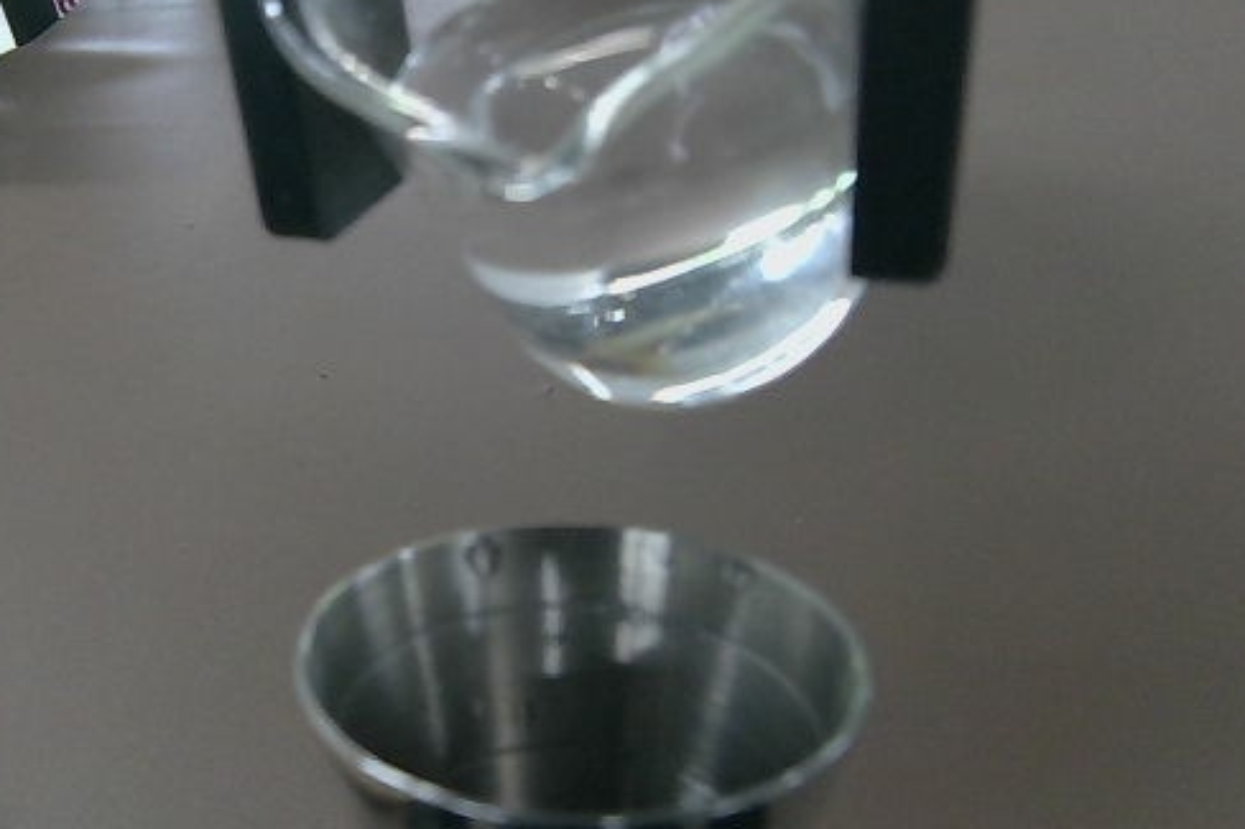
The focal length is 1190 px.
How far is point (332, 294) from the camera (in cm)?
54.3
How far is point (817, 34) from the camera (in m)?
0.092
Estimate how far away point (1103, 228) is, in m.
0.507
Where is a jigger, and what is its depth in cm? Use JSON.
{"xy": [582, 702], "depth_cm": 12.3}
